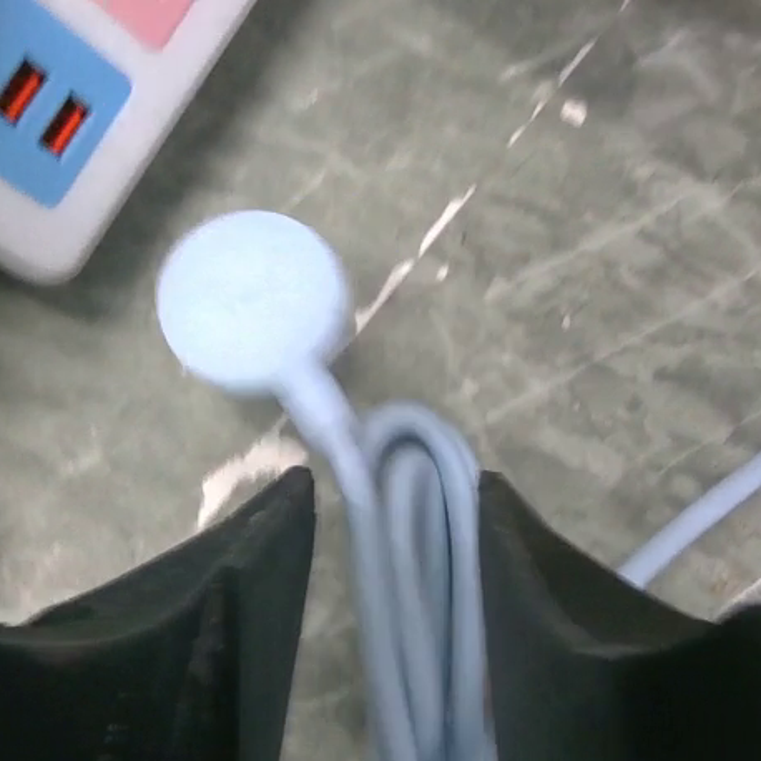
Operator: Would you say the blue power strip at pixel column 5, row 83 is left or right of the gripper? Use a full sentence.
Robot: In this image, the blue power strip at pixel column 5, row 83 sits on the gripper's left.
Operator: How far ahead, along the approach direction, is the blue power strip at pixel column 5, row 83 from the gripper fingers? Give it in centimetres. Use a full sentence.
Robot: The forward distance from the fingertips along the tool axis to the blue power strip at pixel column 5, row 83 is 5.7cm.
